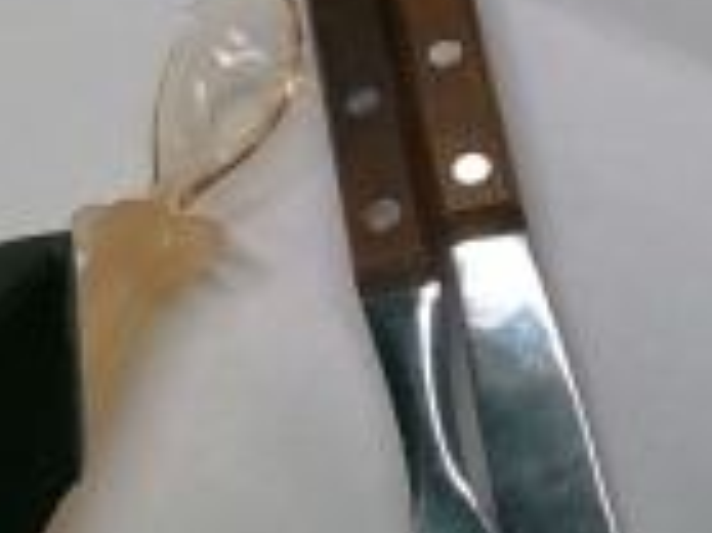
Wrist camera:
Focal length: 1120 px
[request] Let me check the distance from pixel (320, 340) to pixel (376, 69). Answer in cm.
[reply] 5.2
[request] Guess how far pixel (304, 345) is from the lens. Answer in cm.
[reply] 16.9
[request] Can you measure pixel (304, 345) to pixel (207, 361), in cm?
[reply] 1.5
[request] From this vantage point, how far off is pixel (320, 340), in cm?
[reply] 16.9
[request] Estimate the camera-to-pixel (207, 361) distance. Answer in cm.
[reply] 17.0
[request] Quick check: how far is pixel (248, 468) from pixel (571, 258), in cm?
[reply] 5.8
